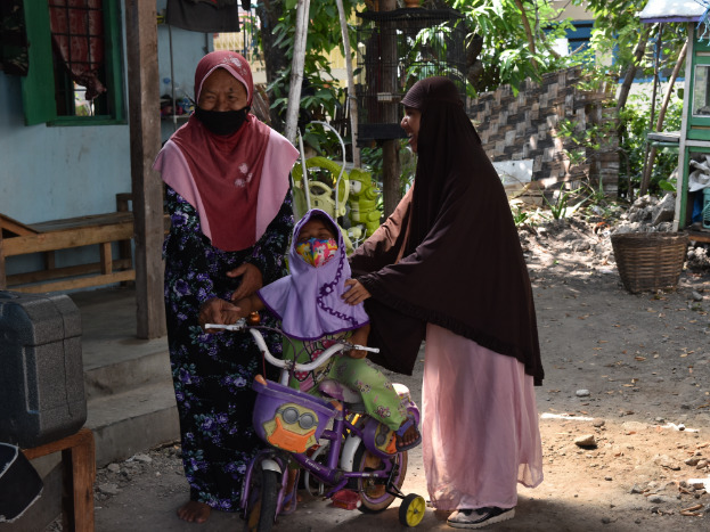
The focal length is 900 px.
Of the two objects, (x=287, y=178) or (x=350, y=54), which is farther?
(x=350, y=54)

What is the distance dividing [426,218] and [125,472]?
208 cm

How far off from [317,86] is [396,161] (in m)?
2.92

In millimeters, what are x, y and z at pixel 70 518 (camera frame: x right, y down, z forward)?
(-862, 766, 2716)

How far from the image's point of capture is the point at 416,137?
12.3 feet

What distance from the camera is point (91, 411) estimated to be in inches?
191

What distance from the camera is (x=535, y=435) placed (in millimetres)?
3927

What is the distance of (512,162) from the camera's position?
1224 centimetres

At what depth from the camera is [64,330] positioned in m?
2.48

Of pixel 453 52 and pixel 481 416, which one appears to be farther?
pixel 453 52

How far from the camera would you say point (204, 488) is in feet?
12.8

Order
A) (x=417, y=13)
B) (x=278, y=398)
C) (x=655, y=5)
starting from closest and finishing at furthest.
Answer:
1. (x=278, y=398)
2. (x=417, y=13)
3. (x=655, y=5)

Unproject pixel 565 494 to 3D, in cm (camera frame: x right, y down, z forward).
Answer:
(99, 107, 419)

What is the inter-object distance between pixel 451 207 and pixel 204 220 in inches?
38.8

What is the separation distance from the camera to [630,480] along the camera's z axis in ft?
14.4

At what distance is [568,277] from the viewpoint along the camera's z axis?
9248 millimetres

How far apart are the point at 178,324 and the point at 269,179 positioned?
2.31ft

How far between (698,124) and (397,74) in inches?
146

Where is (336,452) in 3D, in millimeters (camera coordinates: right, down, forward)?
(-74, 762, 3651)

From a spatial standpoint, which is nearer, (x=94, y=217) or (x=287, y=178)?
(x=287, y=178)

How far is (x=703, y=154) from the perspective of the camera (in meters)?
9.05

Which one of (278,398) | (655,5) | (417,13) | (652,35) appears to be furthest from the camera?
(652,35)

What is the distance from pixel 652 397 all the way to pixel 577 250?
15.5ft
